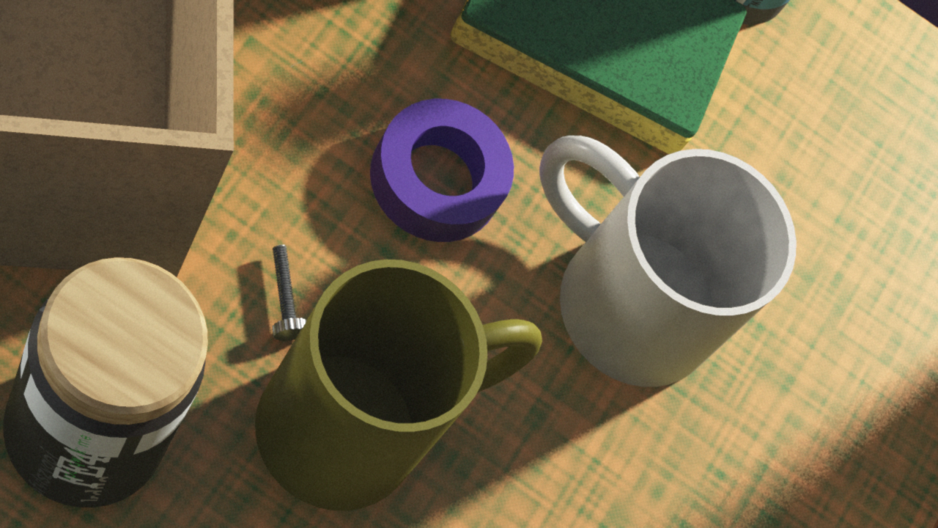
The camera's distance to the sponge at (x=612, y=56) comes out to 98.5 centimeters.
Of the jar at (x=105, y=381) and the bolt at (x=286, y=298), the more remote from the camera is the bolt.
When the spot at pixel (x=854, y=14) and the spot at pixel (x=374, y=375) are compared by distance to the camera, the closer is the spot at pixel (x=374, y=375).
The distance separating the sponge at (x=612, y=56) and the bolt at (x=286, y=298) is roughly 18.3 centimeters.
